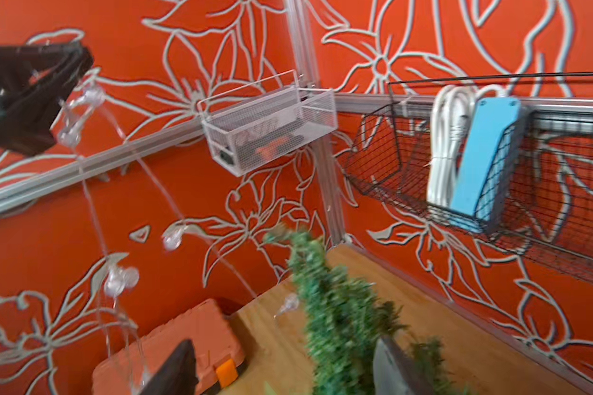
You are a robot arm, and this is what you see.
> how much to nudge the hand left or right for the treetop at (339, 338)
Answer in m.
0.030 m to the right
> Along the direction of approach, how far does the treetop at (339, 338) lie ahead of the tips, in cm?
6.3 cm
